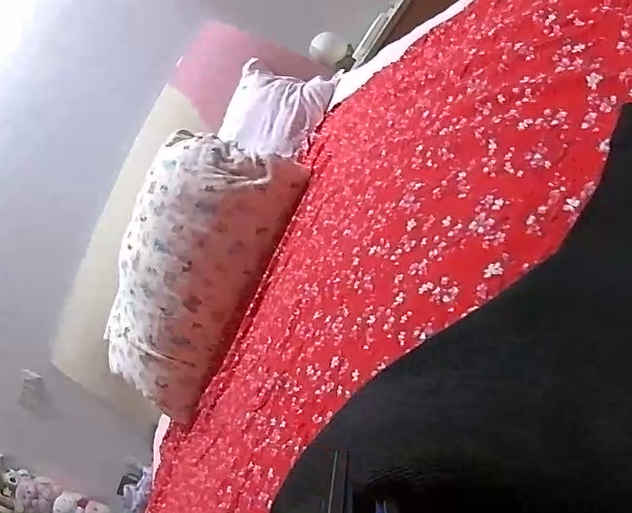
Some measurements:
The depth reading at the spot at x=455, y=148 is 1.2 feet.
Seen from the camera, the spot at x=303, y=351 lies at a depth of 1.7 feet.
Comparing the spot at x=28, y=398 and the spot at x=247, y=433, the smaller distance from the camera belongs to the spot at x=247, y=433.
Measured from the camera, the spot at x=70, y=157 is 5.7 feet away.
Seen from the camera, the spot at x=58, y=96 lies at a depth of 5.6 feet.
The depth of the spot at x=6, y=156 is 5.6 feet.
